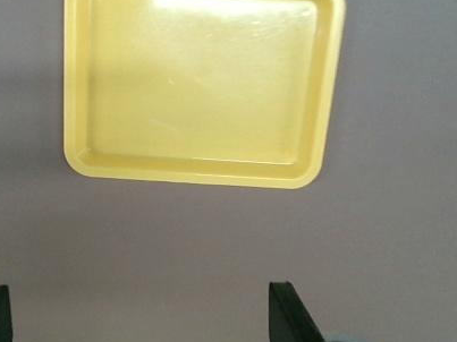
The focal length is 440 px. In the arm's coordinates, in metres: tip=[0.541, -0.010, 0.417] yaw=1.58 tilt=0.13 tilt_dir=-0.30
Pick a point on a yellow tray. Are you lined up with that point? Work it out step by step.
Yellow tray: at (201, 170)
Going straight down, the gripper lands at: (170, 101)
Error right in the picture ≈ 0.040 m
Error up in the picture ≈ -0.087 m
Picture right, in the arm's axes = (cos(yaw), sin(yaw)) = (cos(1.58), sin(1.58)) = (-0.009, 1.000)
Picture up, in the arm's axes = (-sin(yaw), cos(yaw)) = (-1.000, -0.009)
Move = error right × picture right + error up × picture up = 0.040 × (-0.009, 1.000) + (-0.087) × (-1.000, -0.009) = (0.087, 0.041) m
Target = tip + move = (0.541, -0.010) + (0.087, 0.041) = (0.628, 0.031) m
Distance to move = √(0.087² + 0.041²) = 0.096 m
Lined up (within 0.02 m)? 0.096 ≥ 0.02, so no
